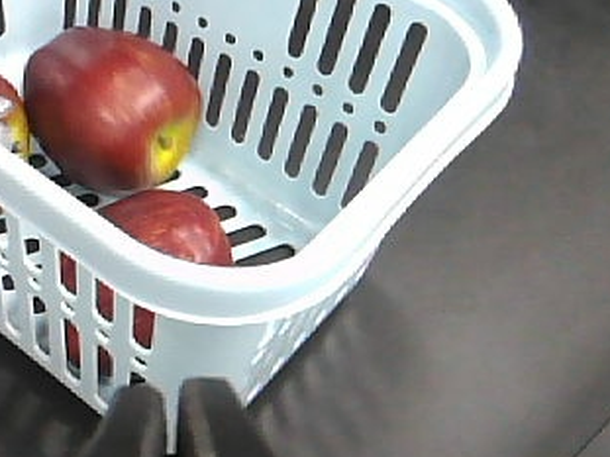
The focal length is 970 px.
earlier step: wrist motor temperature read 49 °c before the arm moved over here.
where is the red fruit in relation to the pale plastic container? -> inside it
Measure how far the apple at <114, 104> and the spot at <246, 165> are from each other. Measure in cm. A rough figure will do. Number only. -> 9
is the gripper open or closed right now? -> it's nearly closed, with just a small gap between the fingertips.
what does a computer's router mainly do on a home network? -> passes data between devices and the internet
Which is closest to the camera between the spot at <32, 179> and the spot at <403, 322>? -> spot at <32, 179>
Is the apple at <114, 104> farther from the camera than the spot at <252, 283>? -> Yes.
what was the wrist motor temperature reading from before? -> 49 °c
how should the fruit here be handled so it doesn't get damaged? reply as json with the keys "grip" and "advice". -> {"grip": "gentle", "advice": "hold it around the sides and set it down softly so it doesn't bruise"}
